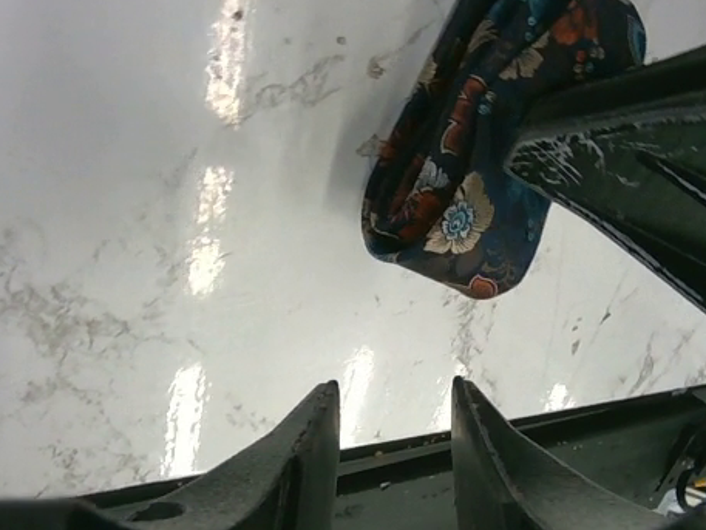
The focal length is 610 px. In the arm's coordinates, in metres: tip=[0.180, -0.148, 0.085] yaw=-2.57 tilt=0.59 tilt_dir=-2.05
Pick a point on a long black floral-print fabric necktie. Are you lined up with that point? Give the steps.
Long black floral-print fabric necktie: pixel (541, 23)
Going straight down, the gripper lands at: (279, 256)
Error right in the image: about 0.073 m
Error up in the image: about 0.071 m
Image right, in the arm's axes = (cos(yaw), sin(yaw)) = (cos(-2.57), sin(-2.57)) = (-0.841, -0.541)
Image up, in the arm's axes = (-sin(yaw), cos(yaw)) = (0.541, -0.841)
Move = error right * image right + error up * image up = 0.073 * (-0.841, -0.541) + 0.071 * (0.541, -0.841) = (-0.023, -0.099) m
New position = tip + move = (0.180, -0.148) + (-0.023, -0.099) = (0.157, -0.247) m
Length of the move = sqrt((-0.023)^2 + (-0.099)^2) = 0.102 m
Lined up (within 0.02 m)? 0.102 >= 0.02, so no
